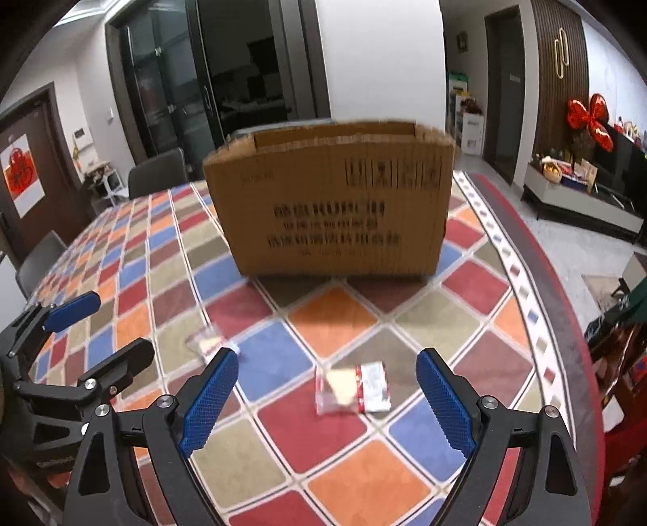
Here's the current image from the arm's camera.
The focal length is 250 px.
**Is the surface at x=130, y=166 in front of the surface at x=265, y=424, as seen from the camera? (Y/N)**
N.

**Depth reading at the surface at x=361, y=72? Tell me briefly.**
That's 87.9 cm.

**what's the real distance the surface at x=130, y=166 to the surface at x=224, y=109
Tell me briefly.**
That's roughly 181.0 cm.

